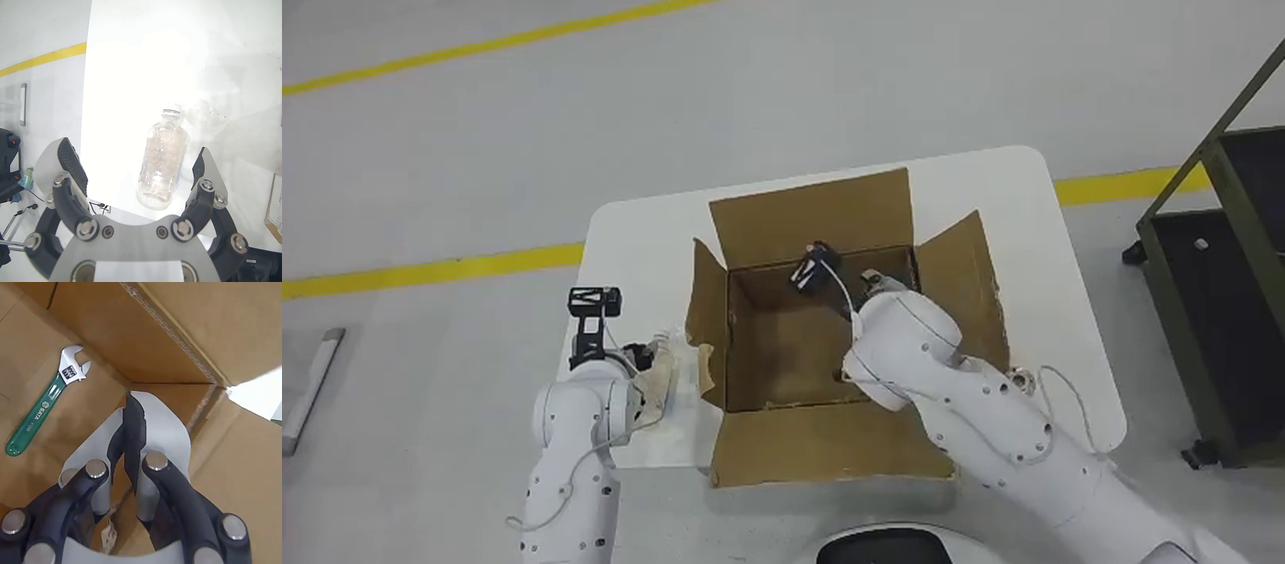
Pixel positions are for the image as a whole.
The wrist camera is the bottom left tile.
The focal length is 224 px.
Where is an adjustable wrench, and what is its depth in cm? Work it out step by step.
Location: (47, 403)
Edge pixels: (19, 455), (76, 360)
Apparent size = sqrt((76 - 19)^2 + (455 - 360)^2) = 111 px
Actual size ≈ 13.4 cm
Distance from the camera = focal length * actual size / apparent size = 224 * 13.4 / 111 = 27.0 cm
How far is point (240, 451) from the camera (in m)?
0.16
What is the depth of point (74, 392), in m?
0.29
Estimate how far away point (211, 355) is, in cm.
16.4
